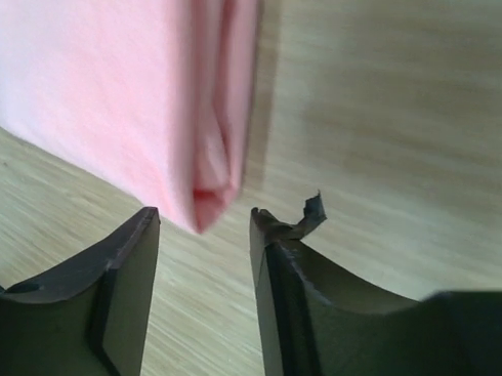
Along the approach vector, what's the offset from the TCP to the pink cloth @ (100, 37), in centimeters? 6.4
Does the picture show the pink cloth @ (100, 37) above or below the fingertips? above
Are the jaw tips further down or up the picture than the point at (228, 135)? down
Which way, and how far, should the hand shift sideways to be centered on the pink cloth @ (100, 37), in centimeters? left by 4.3
